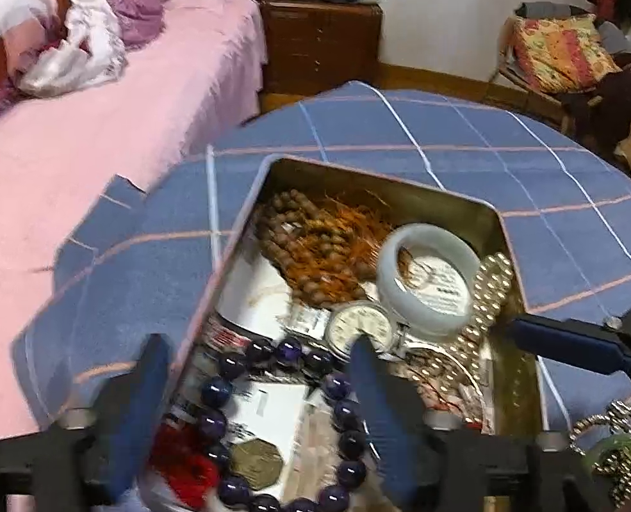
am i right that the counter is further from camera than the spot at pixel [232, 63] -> I don't see the counter anywhere in the frame.
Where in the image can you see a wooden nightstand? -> [321, 40]
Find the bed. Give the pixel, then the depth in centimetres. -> [10, 210], 43.1 centimetres
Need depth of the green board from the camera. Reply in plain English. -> I don't see a green board.
